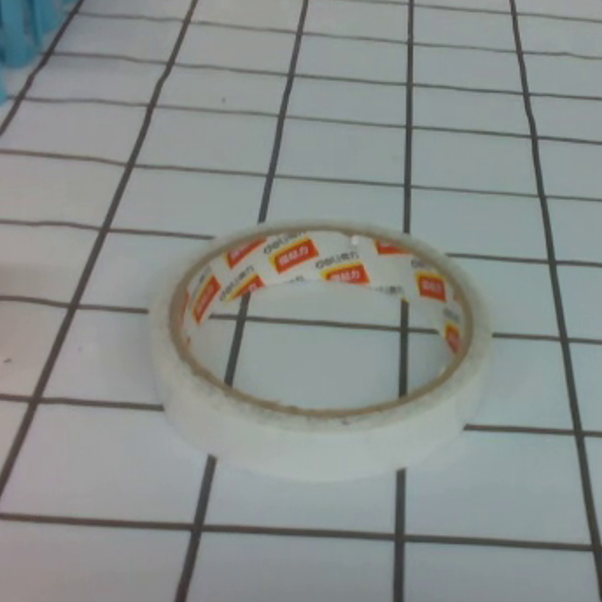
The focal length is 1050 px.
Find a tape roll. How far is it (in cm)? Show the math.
Position in the image: (265, 436)
Endpoints: (153, 350), (490, 350)
Span in pixels = 490 − 153 = 337 px
Real span ≈ 9.2 cm
Depth = focal length × real span ÷ span in pixels = 1050 × 9.2 ÷ 337 = 28.7 cm
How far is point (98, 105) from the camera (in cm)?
40.9
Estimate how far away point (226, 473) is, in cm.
27.4
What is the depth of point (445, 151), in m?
0.411
